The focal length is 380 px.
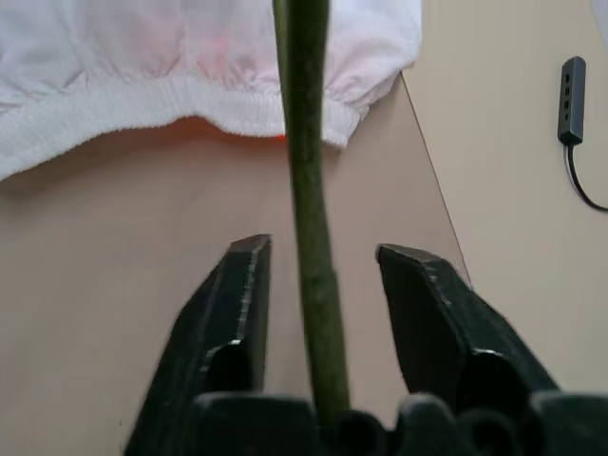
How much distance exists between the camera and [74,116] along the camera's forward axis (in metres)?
0.183

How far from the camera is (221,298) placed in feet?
0.215

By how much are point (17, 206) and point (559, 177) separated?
490mm

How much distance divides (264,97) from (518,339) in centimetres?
19.2

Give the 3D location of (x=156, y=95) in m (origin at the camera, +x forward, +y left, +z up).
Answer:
(0.202, 0.077, 0.070)

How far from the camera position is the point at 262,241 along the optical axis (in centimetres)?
8.1

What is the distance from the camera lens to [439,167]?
0.325 metres

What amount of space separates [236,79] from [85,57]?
0.249 feet

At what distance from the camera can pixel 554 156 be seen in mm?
425

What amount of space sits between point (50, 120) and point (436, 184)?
0.272 meters

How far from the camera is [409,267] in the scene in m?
0.079

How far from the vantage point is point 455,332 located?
6.2 centimetres

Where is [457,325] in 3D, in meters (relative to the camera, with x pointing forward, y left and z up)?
(0.062, -0.026, -0.017)

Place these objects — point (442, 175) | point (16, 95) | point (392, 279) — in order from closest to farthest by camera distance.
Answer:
1. point (392, 279)
2. point (16, 95)
3. point (442, 175)

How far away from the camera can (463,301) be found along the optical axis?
0.218ft

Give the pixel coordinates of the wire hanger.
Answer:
(302, 142)

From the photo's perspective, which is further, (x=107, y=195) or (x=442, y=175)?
(x=442, y=175)

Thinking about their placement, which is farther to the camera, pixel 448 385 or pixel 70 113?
pixel 70 113
